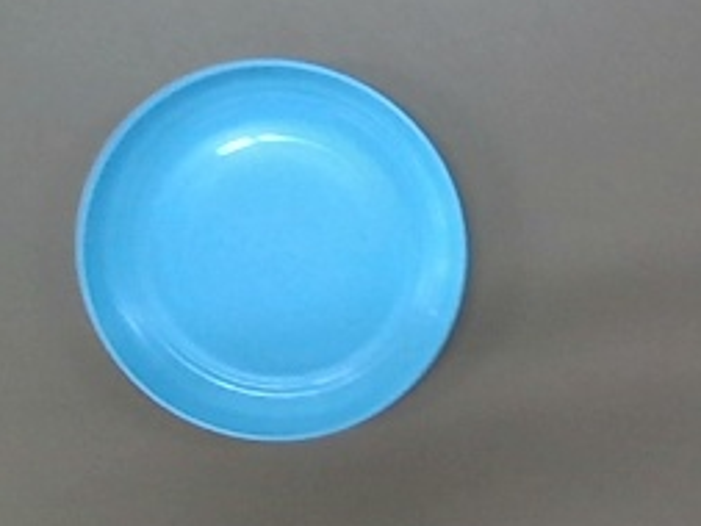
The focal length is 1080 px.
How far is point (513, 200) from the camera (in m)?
0.576
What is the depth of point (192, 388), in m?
0.566
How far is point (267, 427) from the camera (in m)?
0.565
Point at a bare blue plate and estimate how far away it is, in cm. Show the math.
Location: (272, 250)
Edge pixels: (77, 275), (462, 227)
Apparent size = √((462 - 77)² + (275 - 227)²) = 388 px
Physical size ≈ 19.8 cm
Distance from the camera = focal length × physical size / apparent size = 1080 × 19.8 / 388 = 55.1 cm
